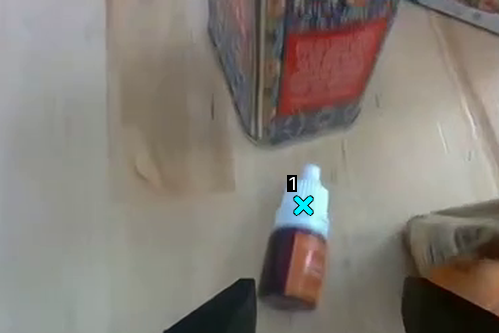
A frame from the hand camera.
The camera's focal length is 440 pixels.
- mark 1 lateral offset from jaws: Left 0.9 centimeters
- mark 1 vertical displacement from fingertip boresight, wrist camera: Up 1.4 centimeters
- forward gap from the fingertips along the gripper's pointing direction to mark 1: 3.3 centimeters
